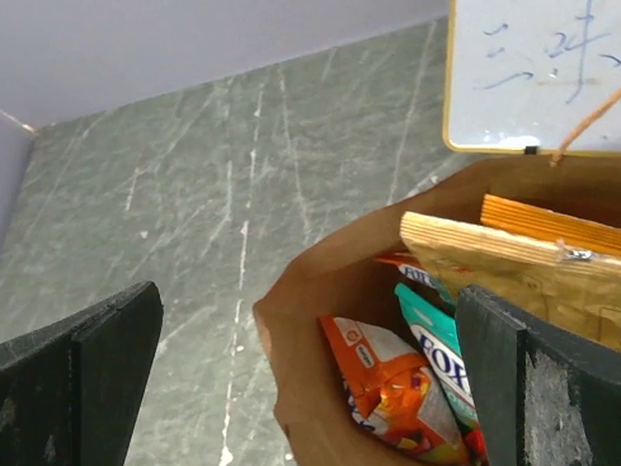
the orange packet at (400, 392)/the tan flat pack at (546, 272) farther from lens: orange packet
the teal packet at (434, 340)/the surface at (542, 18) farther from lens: surface at (542, 18)
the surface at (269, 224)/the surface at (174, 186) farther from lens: surface at (174, 186)
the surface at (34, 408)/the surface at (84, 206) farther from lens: surface at (84, 206)
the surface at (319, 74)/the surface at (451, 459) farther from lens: surface at (319, 74)
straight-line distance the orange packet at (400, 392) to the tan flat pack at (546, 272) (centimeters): 15.1
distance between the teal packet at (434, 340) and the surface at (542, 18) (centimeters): 36.1
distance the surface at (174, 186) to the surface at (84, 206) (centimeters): 18.5
